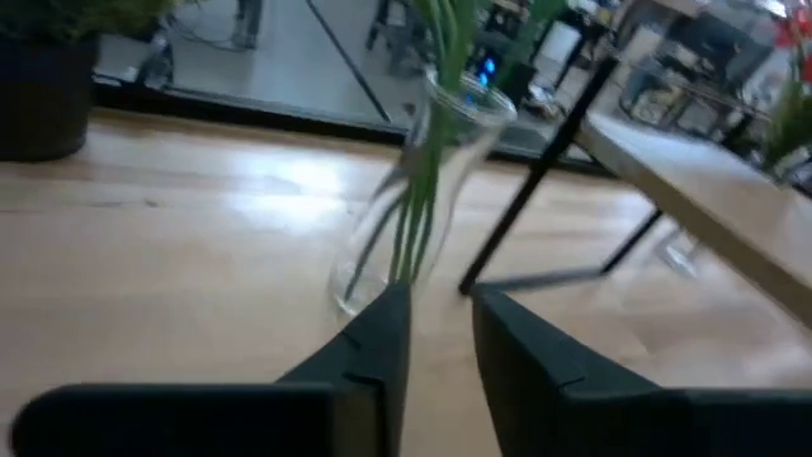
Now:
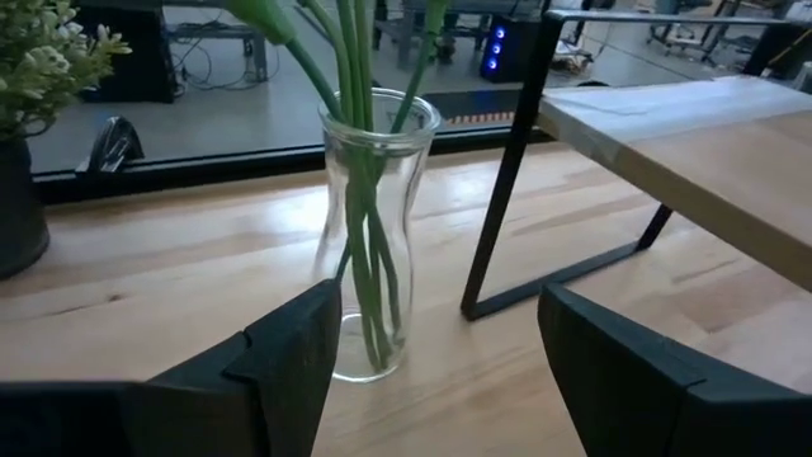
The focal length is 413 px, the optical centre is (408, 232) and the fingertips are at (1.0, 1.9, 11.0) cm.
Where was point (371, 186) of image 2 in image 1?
[440, 151]
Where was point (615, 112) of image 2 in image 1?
[638, 145]
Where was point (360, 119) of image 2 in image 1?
[454, 87]
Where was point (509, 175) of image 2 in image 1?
[527, 184]
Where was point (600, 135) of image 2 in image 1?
[631, 159]
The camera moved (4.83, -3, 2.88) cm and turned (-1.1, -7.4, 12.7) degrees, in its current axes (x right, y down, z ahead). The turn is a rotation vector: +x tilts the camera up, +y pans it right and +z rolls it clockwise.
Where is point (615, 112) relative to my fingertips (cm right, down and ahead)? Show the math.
Match in image 1: (638, 145)
Lens distortion: small
Without the rotation = (638, 145) rotated by (1.1, 7.4, -12.7) degrees = (686, 70)
Parallax in x = 686 - 615 = 71 px
Pixels from centre = 686 - 408 = 278 px
Depth = (focal length * move right - pixels from centre * move ahead) / parallax = (413 * 4.83 - 278 * 2.88) / 71 = (1994.79 - 800.64) / 71 = 1194.15 / 71 = 16.8 cm
Right of the camera = (x - centre x) * depth / focal length = (615 - 408) * 16.8 / 413 = 8.4 cm
Down from the camera = (y - centre y) * depth / focal length = (112 - 232) * 16.8 / 413 = -4.9 cm
Offset = (right, down, depth) - fingertips = (8.4, -4.9, 16.8) - (1.0, 1.9, 11.0) = (7.4, -6.8, 5.8) cm
Would closing now pinch that exact spot? no
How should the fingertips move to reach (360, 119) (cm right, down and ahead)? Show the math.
Match in image 1: (454, 87)
Lens distortion: small
Without the rotation = (454, 87) rotated by (1.1, 7.4, -12.7) degrees = (474, 63)
Parallax in x = 474 - 360 = 114 px
Pixels from centre = 474 - 408 = 66 px
Depth = (focal length * move right - pixels from centre * move ahead) / parallax = (413 * 4.83 - 66 * 2.88) / 114 = (1994.79 - 190.08) / 114 = 1804.71 / 114 = 15.8 cm
Right of the camera = (x - centre x) * depth / focal length = (360 - 408) * 15.8 / 413 = -1.8 cm
Down from the camera = (y - centre y) * depth / focal length = (119 - 232) * 15.8 / 413 = -4.3 cm
Offset = (right, down, depth) - fingertips = (-1.8, -4.3, 15.8) - (1.0, 1.9, 11.0) = (-2.8, -6.2, 4.8) cm
Would closing now pinch that exact spot? no
